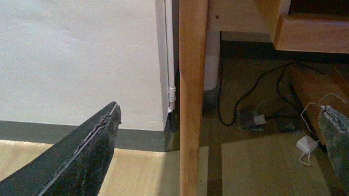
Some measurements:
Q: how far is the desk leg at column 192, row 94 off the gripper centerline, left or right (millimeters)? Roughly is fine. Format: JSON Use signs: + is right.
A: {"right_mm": -16}
